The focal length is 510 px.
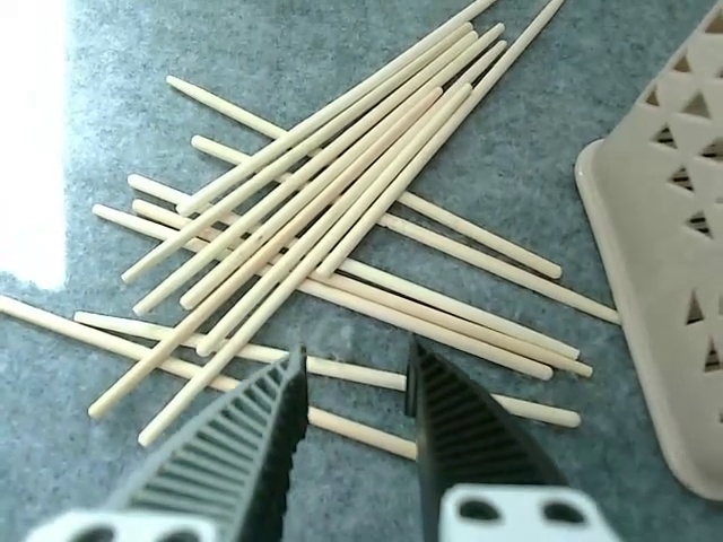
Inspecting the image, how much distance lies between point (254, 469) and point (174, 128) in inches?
7.05

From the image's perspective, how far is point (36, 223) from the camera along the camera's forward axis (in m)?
0.21

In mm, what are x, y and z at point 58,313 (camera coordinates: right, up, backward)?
(-115, -16, -196)

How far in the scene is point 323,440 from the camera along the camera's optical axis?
184 mm

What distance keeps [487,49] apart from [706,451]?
189 millimetres

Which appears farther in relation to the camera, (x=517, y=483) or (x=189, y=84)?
(x=189, y=84)

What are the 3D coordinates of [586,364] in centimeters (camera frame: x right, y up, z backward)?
(8.6, -3.5, -19.6)

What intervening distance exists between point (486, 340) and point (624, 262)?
63 mm

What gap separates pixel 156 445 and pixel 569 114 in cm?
22.0

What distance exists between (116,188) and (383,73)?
126 mm

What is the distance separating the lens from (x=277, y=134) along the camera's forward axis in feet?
0.73

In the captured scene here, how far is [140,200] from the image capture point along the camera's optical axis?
0.21 metres

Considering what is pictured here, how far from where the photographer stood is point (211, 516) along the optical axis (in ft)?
0.25

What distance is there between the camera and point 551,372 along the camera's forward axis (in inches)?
7.60

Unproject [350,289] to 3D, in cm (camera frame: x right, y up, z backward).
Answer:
(-0.4, -0.7, -20.0)

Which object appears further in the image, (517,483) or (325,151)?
(325,151)

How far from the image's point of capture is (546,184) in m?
0.22

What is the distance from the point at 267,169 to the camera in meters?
0.21

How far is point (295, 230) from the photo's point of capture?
0.668ft

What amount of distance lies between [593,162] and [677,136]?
0.158 feet

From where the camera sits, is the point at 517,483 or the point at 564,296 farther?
the point at 564,296
